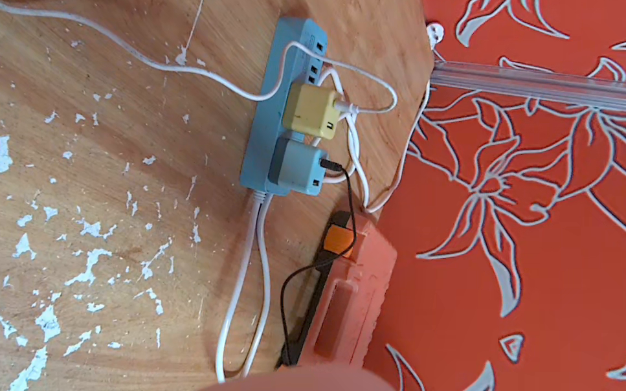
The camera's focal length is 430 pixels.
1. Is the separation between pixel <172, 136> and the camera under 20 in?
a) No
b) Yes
b)
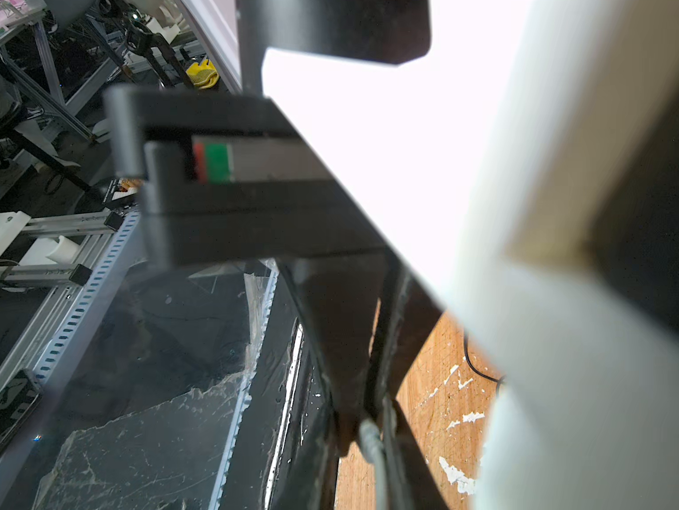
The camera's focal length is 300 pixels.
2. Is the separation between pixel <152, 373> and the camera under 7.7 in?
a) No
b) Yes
a)
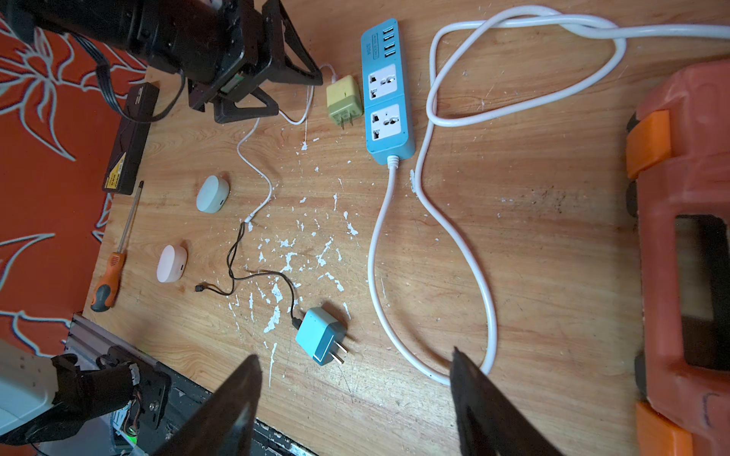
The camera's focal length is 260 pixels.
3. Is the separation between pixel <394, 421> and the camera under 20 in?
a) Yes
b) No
a)
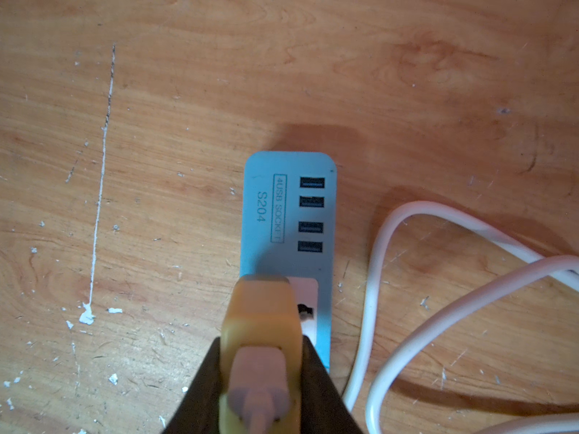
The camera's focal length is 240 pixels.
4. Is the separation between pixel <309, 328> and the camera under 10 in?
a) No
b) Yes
b)
